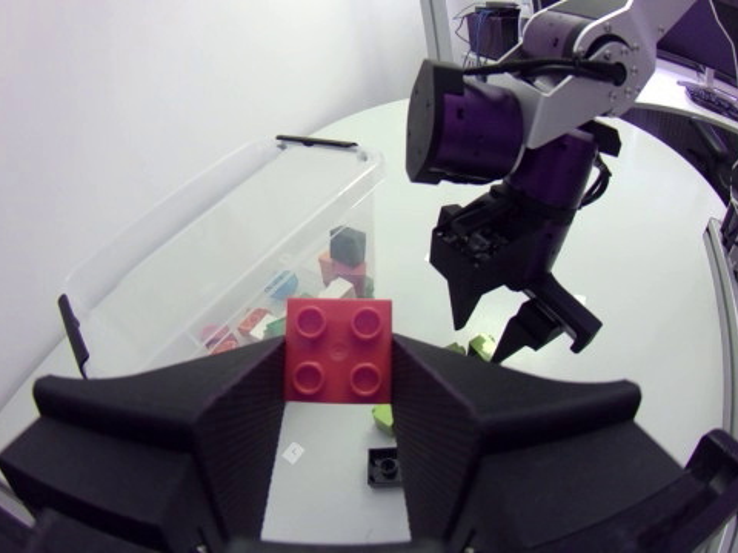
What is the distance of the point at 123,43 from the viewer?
0.369m

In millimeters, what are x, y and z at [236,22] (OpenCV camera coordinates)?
(-262, -520, 535)

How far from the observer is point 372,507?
0.799ft

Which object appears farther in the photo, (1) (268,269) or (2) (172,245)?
(2) (172,245)

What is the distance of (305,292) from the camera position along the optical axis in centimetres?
27.2

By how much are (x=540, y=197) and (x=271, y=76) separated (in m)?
0.705

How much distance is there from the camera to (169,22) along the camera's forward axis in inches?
16.55

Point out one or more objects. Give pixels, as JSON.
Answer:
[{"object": "clear container", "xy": [220, 231]}]

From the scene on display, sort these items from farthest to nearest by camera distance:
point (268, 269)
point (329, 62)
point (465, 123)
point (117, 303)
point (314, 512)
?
1. point (329, 62)
2. point (117, 303)
3. point (314, 512)
4. point (268, 269)
5. point (465, 123)

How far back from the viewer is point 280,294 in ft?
0.801

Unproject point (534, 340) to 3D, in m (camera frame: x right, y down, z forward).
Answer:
(0.120, 0.047, 0.230)

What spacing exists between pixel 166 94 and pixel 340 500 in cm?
65.7

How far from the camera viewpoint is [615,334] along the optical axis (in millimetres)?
310

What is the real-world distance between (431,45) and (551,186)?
89.2 cm

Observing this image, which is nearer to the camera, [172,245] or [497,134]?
[497,134]

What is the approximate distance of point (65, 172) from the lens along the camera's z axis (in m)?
0.375

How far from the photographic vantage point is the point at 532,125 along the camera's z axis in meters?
0.154

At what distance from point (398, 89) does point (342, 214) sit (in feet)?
3.545
